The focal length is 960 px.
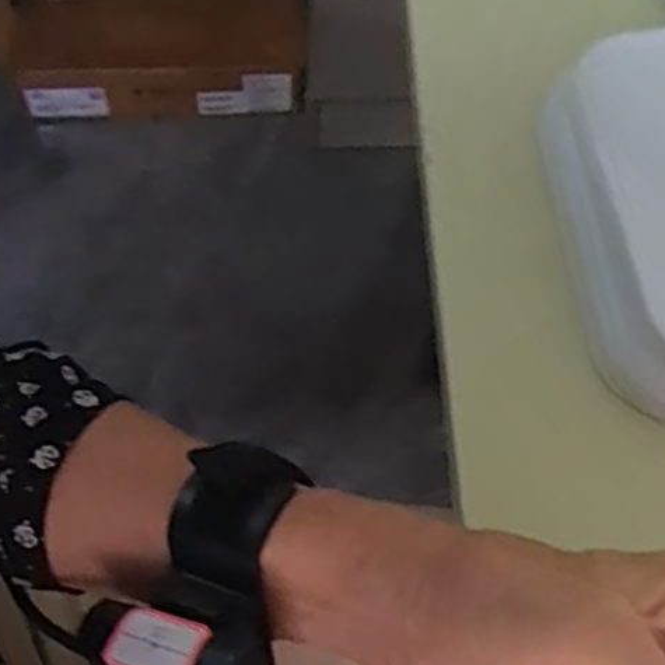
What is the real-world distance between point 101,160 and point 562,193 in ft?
3.540

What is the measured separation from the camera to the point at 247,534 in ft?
1.005

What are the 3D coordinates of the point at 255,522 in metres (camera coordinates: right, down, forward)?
(-0.025, 0.061, 0.305)

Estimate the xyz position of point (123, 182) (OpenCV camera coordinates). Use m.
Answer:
(-0.278, -0.197, 1.279)

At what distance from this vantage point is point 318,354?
1.165 metres

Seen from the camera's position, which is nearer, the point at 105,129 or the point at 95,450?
the point at 95,450

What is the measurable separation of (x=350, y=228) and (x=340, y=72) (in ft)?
0.633

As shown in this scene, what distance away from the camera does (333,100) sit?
1.240 metres

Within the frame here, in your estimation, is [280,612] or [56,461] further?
[56,461]

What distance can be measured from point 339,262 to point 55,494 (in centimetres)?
87.3

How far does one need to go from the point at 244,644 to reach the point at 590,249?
0.179 m

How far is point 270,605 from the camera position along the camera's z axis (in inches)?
12.08

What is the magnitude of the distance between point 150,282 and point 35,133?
0.320 m

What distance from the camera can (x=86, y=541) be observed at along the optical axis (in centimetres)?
33.3

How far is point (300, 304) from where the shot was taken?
3.878 ft

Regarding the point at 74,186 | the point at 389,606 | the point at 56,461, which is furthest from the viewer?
the point at 74,186

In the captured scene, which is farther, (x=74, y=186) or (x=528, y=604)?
(x=74, y=186)

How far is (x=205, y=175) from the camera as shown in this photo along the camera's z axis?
1222 mm

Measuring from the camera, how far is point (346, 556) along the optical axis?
286mm

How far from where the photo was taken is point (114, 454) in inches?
13.35

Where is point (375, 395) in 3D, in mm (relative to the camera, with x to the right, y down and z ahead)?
(50, 75, 1134)

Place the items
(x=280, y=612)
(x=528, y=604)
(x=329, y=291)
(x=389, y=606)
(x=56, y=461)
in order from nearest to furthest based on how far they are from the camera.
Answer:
(x=528, y=604) → (x=389, y=606) → (x=280, y=612) → (x=56, y=461) → (x=329, y=291)

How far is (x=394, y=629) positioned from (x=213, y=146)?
1179 mm
